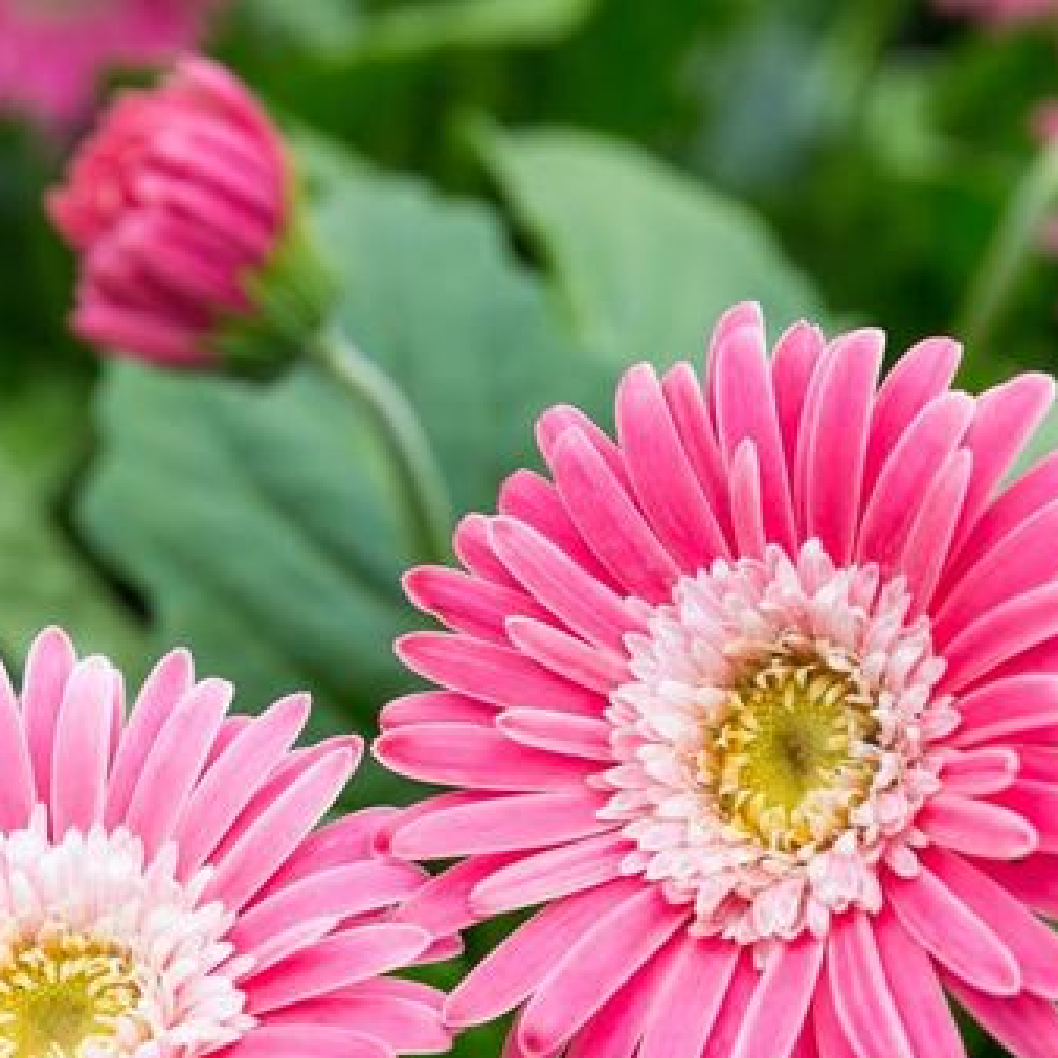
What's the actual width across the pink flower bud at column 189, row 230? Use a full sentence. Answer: From the image, the width of the pink flower bud at column 189, row 230 is estimated at 1.5 in.
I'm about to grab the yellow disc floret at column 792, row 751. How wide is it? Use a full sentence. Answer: The breadth of the yellow disc floret at column 792, row 751 is about 0.8 in.
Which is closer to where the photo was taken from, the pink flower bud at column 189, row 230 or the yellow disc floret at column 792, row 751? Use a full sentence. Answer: Between the pink flower bud at column 189, row 230 and the yellow disc floret at column 792, row 751, the one closer to the camera is the yellow disc floret.
